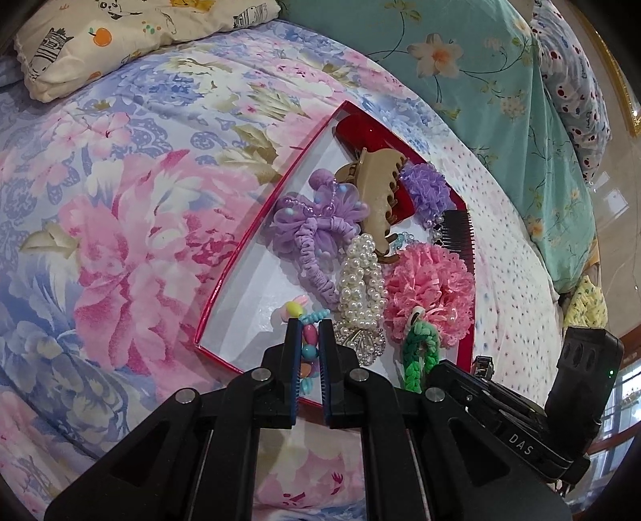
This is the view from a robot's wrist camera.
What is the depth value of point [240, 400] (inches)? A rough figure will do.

approximately 3 inches

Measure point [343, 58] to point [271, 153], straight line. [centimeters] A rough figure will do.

approximately 30 centimeters

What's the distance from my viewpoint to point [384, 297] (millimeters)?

approximately 169 millimeters

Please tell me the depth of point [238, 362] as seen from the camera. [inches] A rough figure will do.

approximately 5 inches

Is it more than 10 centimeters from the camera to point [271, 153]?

yes

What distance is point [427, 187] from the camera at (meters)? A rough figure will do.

approximately 0.24 meters

